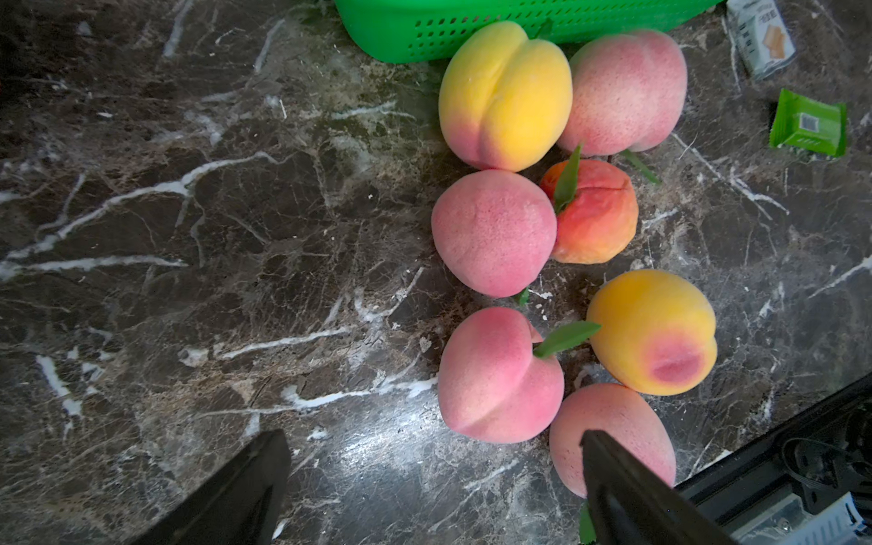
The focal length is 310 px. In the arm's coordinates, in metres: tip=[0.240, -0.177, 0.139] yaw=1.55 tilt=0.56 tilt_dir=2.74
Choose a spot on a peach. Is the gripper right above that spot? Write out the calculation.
Peach: at (655, 347)
Going straight down, the gripper lands at: (392, 354)
Gap right in the image ≈ 0.158 m
Gap up in the image ≈ 0.010 m
Image right, in the arm's axes = (cos(yaw), sin(yaw)) = (cos(1.55), sin(1.55)) = (0.021, 1.000)
Image up, in the arm's axes = (-sin(yaw), cos(yaw)) = (-1.000, 0.021)
Move = gap right * image right + gap up * image up = 0.158 * (0.021, 1.000) + 0.010 * (-1.000, 0.021) = (-0.007, 0.158) m
Target = tip + move = (0.240, -0.177) + (-0.007, 0.158) = (0.233, -0.019) m
Distance to move = sqrt((-0.007)^2 + 0.158^2) = 0.158 m
Lined up (within 0.02 m)? 0.158 >= 0.02, so no
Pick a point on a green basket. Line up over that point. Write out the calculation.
Green basket: at (404, 31)
Going straight down, the gripper lands at: (392, 354)
Gap right in the image ≈ 0.001 m
Gap up in the image ≈ 0.187 m
Image right, in the arm's axes = (cos(yaw), sin(yaw)) = (cos(1.55), sin(1.55)) = (0.021, 1.000)
Image up, in the arm's axes = (-sin(yaw), cos(yaw)) = (-1.000, 0.021)
Move = gap right * image right + gap up * image up = 0.001 * (0.021, 1.000) + 0.187 * (-1.000, 0.021) = (-0.187, 0.005) m
Target = tip + move = (0.240, -0.177) + (-0.187, 0.005) = (0.053, -0.172) m
Distance to move = sqrt((-0.187)^2 + 0.005^2) = 0.187 m
Already lined up (within 0.02 m)? 0.187 >= 0.02, so no
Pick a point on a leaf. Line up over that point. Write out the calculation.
Leaf: at (573, 334)
Going straight down, the gripper lands at: (392, 354)
Gap right in the image ≈ 0.098 m
Gap up in the image ≈ 0.021 m
Image right, in the arm's axes = (cos(yaw), sin(yaw)) = (cos(1.55), sin(1.55)) = (0.021, 1.000)
Image up, in the arm's axes = (-sin(yaw), cos(yaw)) = (-1.000, 0.021)
Move = gap right * image right + gap up * image up = 0.098 * (0.021, 1.000) + 0.021 * (-1.000, 0.021) = (-0.019, 0.098) m
Target = tip + move = (0.240, -0.177) + (-0.019, 0.098) = (0.221, -0.079) m
Distance to move = sqrt((-0.019)^2 + 0.098^2) = 0.100 m
Already lined up (within 0.02 m)? 0.100 >= 0.02, so no
